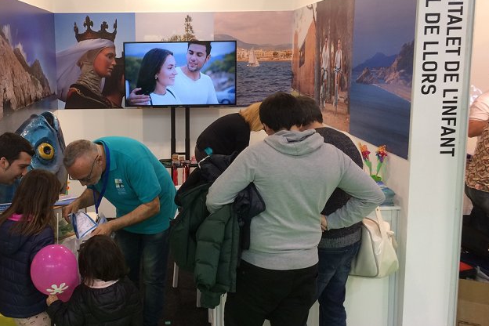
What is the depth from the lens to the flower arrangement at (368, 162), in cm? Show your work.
Edges: (379, 145), (379, 182)
True size across the line of sight ≈ 20.3 cm
Apparent size = 182 - 145 = 37 px
Focal length ≈ 560 px
Distance from the camera = focal length · true size / apparent size = 560 · 20.3 / 37 = 307.2 cm
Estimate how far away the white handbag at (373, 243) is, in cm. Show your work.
Edges: (380, 207), (363, 277)
True size across the line of sight ≈ 33.9 cm
Apparent size = √((380 - 363)² + (277 - 207)²) = 72 px
Distance from the camera = focal length · true size / apparent size = 560 · 33.9 / 72 = 263.7 cm
